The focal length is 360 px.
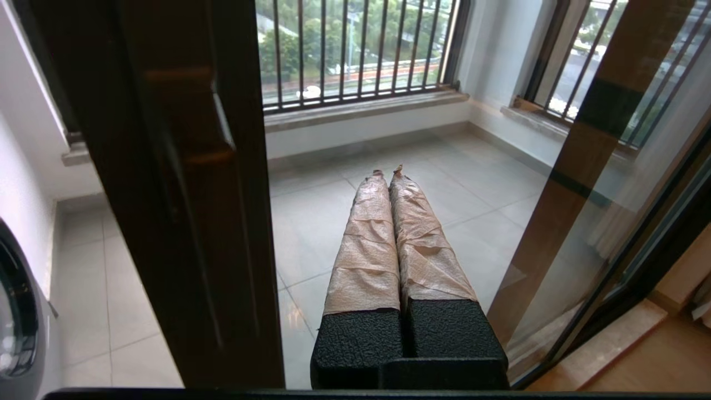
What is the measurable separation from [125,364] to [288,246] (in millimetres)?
742

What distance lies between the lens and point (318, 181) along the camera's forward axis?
208.5 centimetres

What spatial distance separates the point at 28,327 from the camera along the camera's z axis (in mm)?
828

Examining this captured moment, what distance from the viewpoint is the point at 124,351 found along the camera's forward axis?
1.22 metres

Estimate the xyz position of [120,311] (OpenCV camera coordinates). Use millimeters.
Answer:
(-867, 394, 1330)

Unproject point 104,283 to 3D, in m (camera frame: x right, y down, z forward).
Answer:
(-0.995, 0.308, 1.427)

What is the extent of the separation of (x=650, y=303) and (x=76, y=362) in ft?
7.10

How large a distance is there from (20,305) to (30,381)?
0.17m

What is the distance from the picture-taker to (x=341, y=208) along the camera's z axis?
1.91 meters

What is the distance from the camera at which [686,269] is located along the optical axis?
138.6cm

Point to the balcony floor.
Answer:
[433,189]

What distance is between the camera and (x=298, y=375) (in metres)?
1.21

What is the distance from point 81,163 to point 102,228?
0.990 feet

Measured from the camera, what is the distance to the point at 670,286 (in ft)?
4.73

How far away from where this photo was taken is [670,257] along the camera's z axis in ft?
4.51
